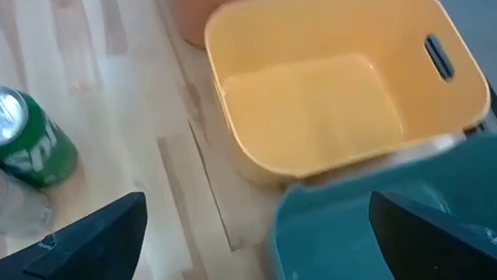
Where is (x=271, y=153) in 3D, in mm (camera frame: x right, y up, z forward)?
(27, -17, 413)

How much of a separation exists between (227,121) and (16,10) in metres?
0.354

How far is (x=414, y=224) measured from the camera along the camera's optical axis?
3.39 inches

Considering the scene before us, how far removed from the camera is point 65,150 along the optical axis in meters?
0.336

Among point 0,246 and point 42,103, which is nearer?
point 0,246

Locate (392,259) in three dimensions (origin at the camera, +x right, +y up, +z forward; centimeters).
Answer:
(4.1, -3.5, 9.6)

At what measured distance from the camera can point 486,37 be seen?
1.735 meters

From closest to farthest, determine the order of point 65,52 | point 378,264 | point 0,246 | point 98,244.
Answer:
point 98,244, point 0,246, point 378,264, point 65,52

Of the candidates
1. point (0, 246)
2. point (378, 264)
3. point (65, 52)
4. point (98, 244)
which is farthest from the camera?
point (65, 52)

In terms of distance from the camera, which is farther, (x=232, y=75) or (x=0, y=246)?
(x=232, y=75)

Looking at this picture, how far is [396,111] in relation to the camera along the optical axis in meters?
0.460

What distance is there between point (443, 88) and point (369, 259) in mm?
215

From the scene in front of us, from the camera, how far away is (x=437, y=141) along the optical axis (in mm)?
368

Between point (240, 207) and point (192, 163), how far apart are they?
0.076 m

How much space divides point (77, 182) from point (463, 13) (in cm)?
203.9

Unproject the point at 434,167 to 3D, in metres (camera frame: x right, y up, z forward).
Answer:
(0.213, -0.032, 0.390)

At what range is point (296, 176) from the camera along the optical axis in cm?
30.5

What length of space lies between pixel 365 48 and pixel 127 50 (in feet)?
1.053

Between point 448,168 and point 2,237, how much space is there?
490mm

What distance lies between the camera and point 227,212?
382mm

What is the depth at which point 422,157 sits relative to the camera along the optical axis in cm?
35.8

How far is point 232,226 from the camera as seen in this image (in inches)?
14.81

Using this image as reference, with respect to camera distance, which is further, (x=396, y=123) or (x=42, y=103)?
(x=396, y=123)
